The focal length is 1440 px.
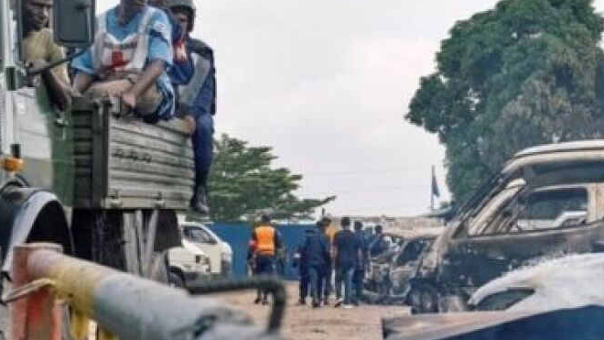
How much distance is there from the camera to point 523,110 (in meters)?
37.9

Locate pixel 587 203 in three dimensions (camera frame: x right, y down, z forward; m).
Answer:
(2.35, 0.28, 11.77)

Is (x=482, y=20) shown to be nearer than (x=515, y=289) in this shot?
No

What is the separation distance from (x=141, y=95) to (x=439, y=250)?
4.55m

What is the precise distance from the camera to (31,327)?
4.26 meters

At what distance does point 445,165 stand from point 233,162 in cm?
1139

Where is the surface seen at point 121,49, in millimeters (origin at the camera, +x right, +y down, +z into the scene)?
(-998, -663, 7992)

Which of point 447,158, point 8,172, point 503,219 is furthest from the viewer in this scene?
point 447,158

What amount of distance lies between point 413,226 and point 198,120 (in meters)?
27.6

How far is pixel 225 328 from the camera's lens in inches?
82.9

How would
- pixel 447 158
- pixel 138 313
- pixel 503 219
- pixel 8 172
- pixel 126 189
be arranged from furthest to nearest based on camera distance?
pixel 447 158 > pixel 503 219 > pixel 126 189 > pixel 8 172 > pixel 138 313

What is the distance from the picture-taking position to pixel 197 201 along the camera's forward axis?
945 centimetres

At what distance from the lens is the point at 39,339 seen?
427cm

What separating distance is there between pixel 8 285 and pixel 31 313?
5.10 feet

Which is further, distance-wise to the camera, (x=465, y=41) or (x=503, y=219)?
(x=465, y=41)

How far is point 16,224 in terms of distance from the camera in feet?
19.1

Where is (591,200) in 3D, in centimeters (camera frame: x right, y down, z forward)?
(236, 25, 1167)

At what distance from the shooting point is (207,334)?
7.03 feet

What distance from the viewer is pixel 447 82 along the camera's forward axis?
144 feet

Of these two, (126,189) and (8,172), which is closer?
(8,172)

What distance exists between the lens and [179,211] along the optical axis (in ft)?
30.0

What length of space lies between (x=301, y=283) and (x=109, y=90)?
16485 millimetres

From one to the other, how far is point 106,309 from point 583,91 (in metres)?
36.7
